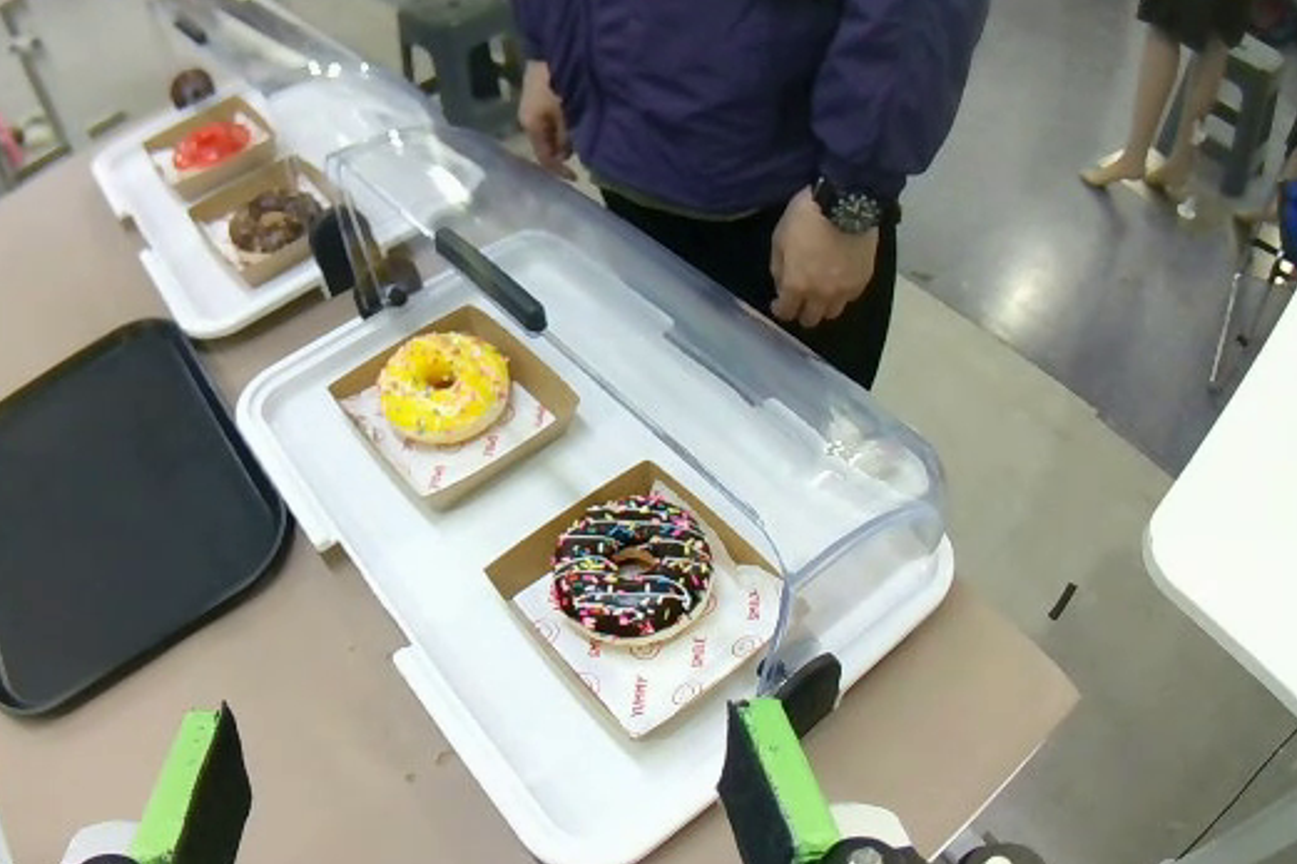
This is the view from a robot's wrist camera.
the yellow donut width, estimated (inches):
3.6
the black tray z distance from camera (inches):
25.3
